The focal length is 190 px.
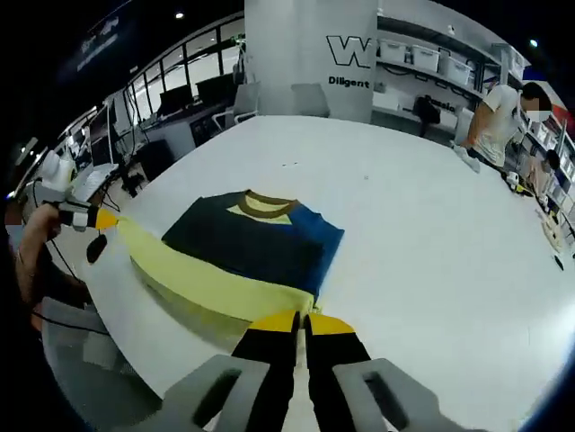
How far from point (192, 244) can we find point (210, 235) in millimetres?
40

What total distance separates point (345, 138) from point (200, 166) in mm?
550

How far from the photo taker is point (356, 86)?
1905 millimetres

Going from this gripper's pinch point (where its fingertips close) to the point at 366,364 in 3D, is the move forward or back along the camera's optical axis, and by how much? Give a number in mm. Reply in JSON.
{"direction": "back", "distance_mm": 75}

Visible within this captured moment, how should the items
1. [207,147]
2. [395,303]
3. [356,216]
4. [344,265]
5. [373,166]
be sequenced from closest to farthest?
[395,303] → [344,265] → [356,216] → [373,166] → [207,147]

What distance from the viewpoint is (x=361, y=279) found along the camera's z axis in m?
0.264

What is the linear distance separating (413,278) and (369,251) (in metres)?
0.090

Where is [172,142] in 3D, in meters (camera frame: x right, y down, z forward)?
(-1.559, -1.021, 1.853)

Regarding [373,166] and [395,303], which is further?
[373,166]

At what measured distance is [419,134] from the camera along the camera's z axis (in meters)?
1.598

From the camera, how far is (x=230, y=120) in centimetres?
194.9

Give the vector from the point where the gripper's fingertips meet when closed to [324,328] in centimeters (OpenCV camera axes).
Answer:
(0.4, -0.2, -4.1)

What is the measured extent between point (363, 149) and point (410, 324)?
0.560 meters

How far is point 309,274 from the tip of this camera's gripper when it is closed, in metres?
0.144

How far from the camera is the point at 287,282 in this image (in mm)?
264

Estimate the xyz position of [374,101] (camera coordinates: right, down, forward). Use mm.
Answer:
(792, -1237, 1503)

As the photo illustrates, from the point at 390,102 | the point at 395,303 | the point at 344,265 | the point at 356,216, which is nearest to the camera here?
the point at 395,303

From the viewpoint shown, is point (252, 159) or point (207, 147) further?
point (207, 147)

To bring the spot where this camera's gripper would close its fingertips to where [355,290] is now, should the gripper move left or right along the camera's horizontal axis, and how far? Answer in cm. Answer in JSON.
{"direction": "right", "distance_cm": 7.5}

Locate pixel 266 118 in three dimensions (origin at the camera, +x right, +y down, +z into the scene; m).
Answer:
(-0.172, -0.615, 0.975)

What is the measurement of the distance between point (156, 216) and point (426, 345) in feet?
2.023

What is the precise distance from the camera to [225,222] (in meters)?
0.354

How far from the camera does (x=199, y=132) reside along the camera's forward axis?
1793mm

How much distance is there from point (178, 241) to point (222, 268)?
0.126 metres

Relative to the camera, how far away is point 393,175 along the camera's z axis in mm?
467

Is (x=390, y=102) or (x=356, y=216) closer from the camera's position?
(x=356, y=216)

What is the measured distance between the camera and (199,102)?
7.785 ft
